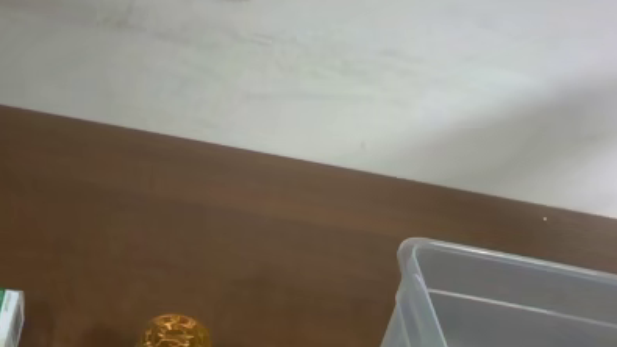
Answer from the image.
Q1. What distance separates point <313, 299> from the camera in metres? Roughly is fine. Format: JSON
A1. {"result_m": 0.39}

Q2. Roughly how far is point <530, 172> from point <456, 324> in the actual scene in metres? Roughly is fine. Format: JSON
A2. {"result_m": 0.40}

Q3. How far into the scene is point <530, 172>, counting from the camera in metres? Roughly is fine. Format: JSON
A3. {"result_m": 0.67}

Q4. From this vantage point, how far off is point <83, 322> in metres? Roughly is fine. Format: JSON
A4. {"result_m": 0.31}

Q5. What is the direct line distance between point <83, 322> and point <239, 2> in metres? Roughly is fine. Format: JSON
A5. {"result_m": 0.38}

